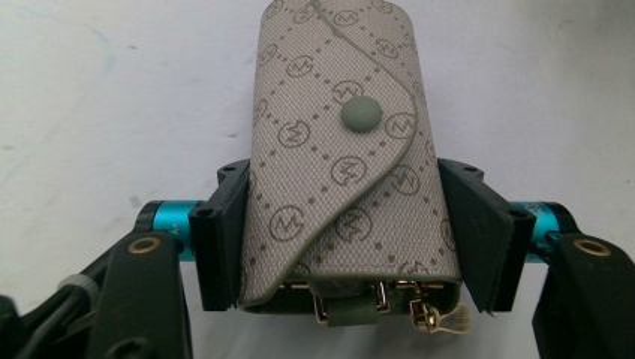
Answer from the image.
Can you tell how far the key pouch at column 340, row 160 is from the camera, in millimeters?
about 71 millimeters

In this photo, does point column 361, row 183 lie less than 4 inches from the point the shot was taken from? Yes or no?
yes

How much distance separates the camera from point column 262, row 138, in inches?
about 3 inches

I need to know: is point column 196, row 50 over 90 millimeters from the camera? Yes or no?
yes

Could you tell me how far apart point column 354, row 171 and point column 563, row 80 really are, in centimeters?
about 16 centimeters

